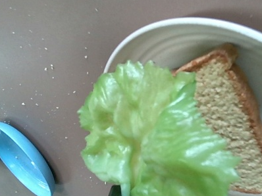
1. In terms of distance from the camera, does the spot at (64, 53) exceed the lettuce at (154, 140)? Answer yes or no.
Yes.
2. Tell me the distance from the viewpoint to the spot at (103, 108).
15.9 centimetres.
3. Let me know the depth of the spot at (82, 142).
36.2 centimetres.
4. How far is the spot at (216, 24) from me, looking through this camera?
13.3 centimetres.
